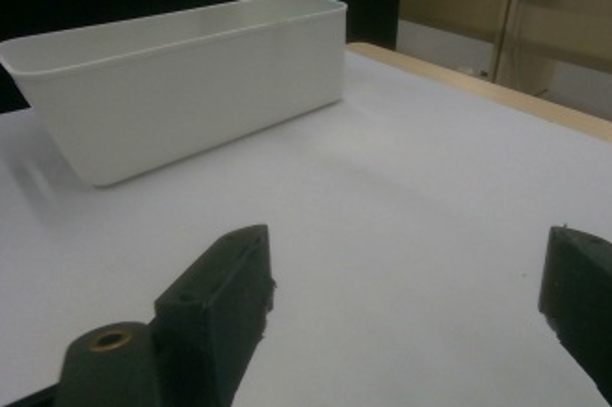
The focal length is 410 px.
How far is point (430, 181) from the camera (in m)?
0.326
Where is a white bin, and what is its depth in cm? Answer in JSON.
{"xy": [151, 88], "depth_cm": 30.0}
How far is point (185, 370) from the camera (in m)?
0.066
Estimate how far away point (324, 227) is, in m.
0.283
